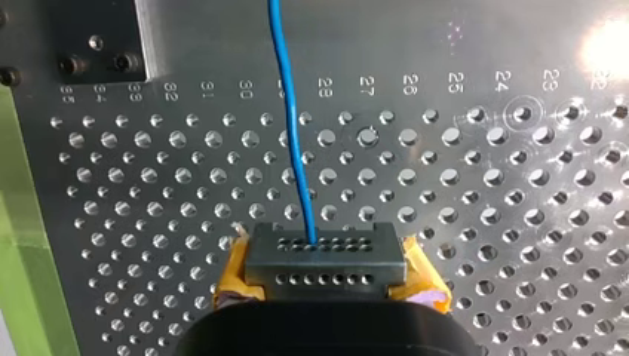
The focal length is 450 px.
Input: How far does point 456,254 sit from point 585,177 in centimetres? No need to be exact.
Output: around 7 cm
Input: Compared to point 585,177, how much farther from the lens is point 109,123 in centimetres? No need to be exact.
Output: around 3 cm
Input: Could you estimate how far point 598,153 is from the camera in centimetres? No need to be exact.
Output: around 20 cm
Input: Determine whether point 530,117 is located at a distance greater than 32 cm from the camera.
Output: no
